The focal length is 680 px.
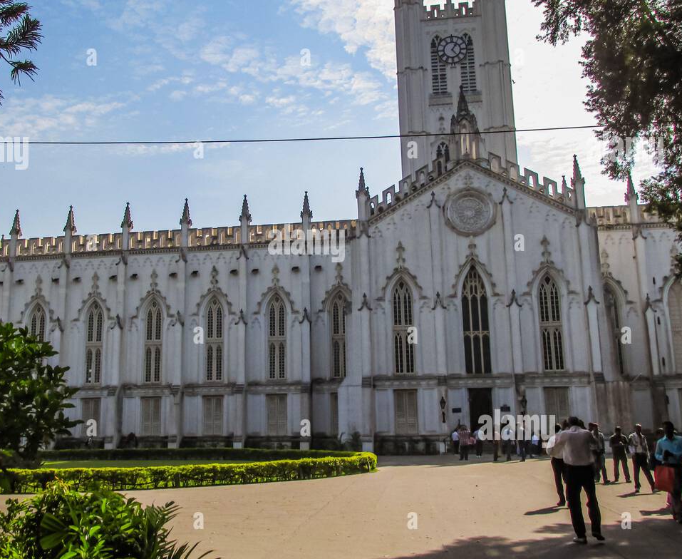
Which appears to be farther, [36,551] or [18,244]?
[18,244]

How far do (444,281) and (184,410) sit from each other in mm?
17156

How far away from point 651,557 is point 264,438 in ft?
102

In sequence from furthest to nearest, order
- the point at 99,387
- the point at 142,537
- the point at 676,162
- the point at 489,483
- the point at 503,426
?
the point at 99,387 → the point at 503,426 → the point at 489,483 → the point at 676,162 → the point at 142,537

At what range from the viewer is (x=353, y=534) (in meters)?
11.7

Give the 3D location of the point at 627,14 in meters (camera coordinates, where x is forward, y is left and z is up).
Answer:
(15.55, -6.40, 5.93)

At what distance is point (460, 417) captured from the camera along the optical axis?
3495cm

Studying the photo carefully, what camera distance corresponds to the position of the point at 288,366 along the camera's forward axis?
39882 millimetres

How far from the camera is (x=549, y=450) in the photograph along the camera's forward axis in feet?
38.4

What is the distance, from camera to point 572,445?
35.2ft

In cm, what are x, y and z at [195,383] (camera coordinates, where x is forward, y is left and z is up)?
(4069, 880, -626)

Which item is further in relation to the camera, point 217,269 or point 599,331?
point 217,269

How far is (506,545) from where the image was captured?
10527mm

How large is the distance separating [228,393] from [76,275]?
511 inches

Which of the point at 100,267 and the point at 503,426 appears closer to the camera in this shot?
the point at 503,426

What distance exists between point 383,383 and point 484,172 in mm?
12692

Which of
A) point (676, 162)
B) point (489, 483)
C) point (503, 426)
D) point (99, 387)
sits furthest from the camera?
point (99, 387)

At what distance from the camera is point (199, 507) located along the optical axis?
15.8 metres

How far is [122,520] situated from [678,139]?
49.5 feet

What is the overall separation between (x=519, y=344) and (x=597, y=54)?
2126cm

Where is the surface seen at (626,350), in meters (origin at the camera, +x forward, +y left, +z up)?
(38.09, -15.59, -3.88)

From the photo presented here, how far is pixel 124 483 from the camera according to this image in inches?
807

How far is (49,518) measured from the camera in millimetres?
6451
